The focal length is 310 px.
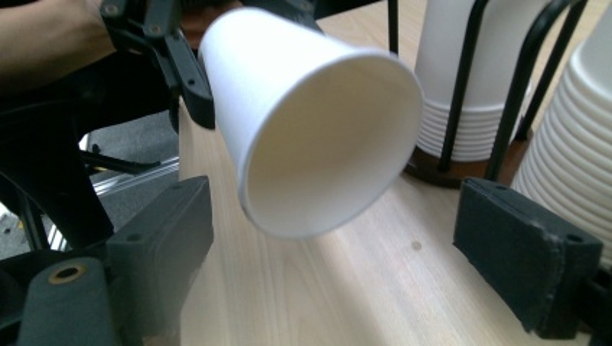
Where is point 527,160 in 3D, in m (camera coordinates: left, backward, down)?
(-0.106, -0.149, -0.006)

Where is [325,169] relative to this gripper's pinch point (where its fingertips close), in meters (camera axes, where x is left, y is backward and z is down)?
(0.000, -0.024, -0.008)

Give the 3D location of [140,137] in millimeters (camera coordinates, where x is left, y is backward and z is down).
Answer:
(818, -1551, -173)

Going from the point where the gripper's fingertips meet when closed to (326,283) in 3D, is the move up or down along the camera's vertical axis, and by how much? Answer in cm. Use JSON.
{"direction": "down", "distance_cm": 6.0}

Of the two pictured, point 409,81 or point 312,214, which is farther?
point 312,214

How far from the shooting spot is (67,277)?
0.187 ft

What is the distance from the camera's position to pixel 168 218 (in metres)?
0.069

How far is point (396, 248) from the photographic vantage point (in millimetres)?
195

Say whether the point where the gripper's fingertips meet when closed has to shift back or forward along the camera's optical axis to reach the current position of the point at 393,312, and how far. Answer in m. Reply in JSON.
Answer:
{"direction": "forward", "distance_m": 0.057}

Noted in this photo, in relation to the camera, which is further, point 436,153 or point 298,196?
point 436,153

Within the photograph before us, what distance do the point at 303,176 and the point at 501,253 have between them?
0.255 ft

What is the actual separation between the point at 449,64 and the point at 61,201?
19.01 inches

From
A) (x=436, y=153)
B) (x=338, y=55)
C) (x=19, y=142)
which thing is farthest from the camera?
(x=19, y=142)

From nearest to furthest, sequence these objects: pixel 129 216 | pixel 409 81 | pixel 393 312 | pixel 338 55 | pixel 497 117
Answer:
pixel 338 55 < pixel 409 81 < pixel 393 312 < pixel 497 117 < pixel 129 216

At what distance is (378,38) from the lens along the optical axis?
0.397 m

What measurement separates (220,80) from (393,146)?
0.071 m

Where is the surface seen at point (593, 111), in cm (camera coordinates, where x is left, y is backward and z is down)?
(-9.7, -10.5, -2.1)

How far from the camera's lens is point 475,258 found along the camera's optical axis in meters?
0.087

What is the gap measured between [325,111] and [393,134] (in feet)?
0.103

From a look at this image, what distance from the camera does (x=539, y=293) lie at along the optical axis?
0.066m

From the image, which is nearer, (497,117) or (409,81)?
(409,81)

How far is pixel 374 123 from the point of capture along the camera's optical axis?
126 millimetres

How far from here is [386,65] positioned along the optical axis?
97 millimetres

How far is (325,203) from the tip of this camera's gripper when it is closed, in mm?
18

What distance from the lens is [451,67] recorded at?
0.181 metres

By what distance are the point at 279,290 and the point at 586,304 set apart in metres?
0.153
